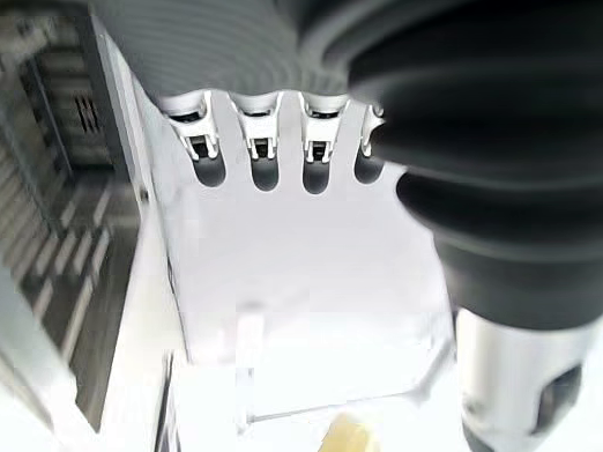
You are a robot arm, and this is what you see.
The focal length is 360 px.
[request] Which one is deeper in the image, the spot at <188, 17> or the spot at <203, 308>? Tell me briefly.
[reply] The spot at <203, 308>.
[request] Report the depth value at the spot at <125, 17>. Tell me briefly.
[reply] Depth: 7.6 centimeters.
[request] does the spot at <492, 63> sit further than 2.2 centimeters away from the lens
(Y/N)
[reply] Y.
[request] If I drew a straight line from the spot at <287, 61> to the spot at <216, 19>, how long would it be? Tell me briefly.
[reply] Somewhere around 1.6 centimeters.
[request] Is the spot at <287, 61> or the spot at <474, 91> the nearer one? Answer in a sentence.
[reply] The spot at <474, 91> is nearer the lens.
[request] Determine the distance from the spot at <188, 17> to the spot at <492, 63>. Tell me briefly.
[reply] Somewhere around 5.6 centimeters.
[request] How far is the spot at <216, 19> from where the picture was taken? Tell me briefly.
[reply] 7.3 centimeters from the camera.
